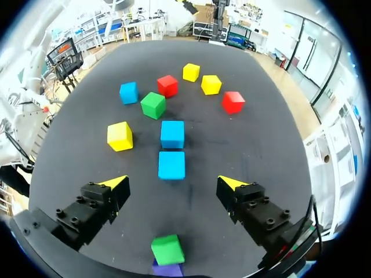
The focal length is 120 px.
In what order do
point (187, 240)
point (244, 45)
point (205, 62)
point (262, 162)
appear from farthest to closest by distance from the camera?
point (244, 45) → point (205, 62) → point (262, 162) → point (187, 240)

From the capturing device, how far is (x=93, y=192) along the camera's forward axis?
5.8cm

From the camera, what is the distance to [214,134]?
196mm

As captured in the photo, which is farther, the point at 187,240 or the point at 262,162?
the point at 262,162

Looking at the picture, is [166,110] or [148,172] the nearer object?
[148,172]

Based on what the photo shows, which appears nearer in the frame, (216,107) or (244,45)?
(216,107)

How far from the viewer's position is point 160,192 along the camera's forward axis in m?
0.15

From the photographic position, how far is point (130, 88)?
0.21 metres

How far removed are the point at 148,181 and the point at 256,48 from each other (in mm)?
4911

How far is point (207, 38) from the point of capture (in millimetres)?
2689

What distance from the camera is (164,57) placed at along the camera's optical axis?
0.34 metres

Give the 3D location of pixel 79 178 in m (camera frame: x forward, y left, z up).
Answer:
(0.146, 0.162, -0.073)

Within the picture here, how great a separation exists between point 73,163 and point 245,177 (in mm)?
291

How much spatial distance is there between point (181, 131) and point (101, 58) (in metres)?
3.31

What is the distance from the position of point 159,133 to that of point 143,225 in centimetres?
14.2

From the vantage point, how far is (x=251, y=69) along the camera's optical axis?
33.7cm

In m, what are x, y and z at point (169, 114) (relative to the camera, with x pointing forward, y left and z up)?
(0.214, 0.014, 0.035)

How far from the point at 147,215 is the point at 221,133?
168mm

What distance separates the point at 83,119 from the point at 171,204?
9.40 inches

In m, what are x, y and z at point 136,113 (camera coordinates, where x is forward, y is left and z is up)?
(0.215, 0.076, 0.040)

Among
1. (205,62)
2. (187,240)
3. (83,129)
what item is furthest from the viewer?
(205,62)

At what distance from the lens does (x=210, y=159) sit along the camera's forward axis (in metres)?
0.17

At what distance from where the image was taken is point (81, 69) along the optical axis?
1.93 m
